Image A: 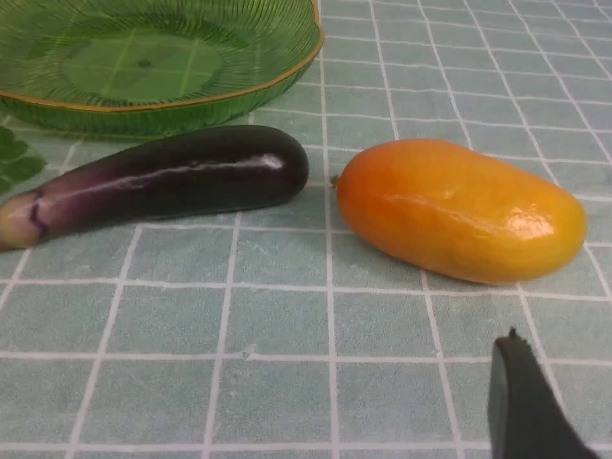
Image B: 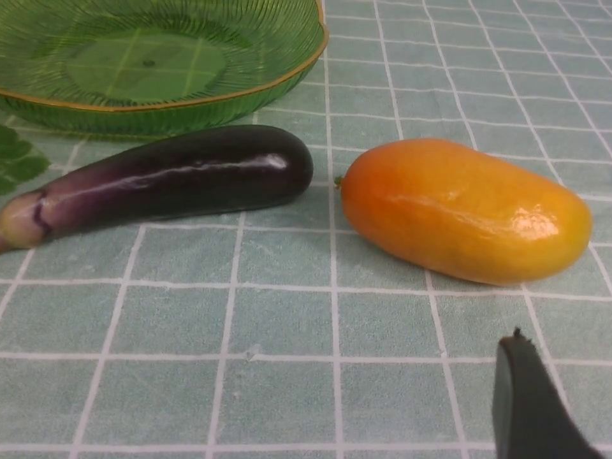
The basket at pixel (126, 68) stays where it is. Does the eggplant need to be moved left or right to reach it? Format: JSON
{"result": "left"}
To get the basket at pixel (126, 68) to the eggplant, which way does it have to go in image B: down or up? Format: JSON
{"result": "down"}
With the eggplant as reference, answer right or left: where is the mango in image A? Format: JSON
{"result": "right"}
